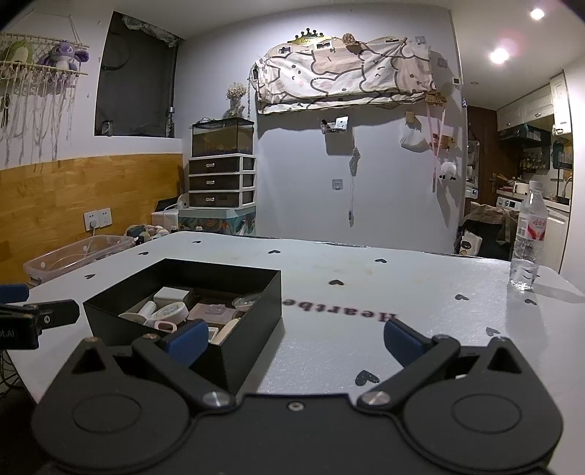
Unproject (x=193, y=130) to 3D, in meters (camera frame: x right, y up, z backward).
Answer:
(-0.583, 0.688, -1.325)

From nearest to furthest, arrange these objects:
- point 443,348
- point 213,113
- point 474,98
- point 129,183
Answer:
1. point 443,348
2. point 129,183
3. point 213,113
4. point 474,98

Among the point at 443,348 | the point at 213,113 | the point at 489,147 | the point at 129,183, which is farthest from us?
the point at 489,147

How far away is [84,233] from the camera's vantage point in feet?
3.272

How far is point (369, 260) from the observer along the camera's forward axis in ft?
2.013

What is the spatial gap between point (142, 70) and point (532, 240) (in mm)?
1958

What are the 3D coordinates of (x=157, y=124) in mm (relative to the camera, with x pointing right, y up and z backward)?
(-902, 829, -1426)

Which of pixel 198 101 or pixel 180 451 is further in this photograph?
pixel 198 101

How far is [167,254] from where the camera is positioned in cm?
64.2

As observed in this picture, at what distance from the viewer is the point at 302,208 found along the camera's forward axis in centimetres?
148.1

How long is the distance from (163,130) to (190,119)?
0.193 metres

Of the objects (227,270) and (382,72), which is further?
(382,72)

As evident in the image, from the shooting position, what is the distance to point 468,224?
116.9 centimetres

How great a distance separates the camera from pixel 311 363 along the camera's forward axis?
0.923ft

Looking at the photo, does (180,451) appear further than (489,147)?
No

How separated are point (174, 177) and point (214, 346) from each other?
164.8 cm

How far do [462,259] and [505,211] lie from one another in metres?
0.784

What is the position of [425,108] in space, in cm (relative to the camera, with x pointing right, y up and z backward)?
(63.1, 72.2, -110.9)

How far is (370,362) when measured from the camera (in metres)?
0.279

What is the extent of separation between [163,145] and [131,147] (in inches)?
10.31

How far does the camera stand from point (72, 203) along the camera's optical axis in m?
0.914

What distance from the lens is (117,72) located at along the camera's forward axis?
100.5 centimetres

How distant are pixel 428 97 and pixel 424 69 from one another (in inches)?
5.92
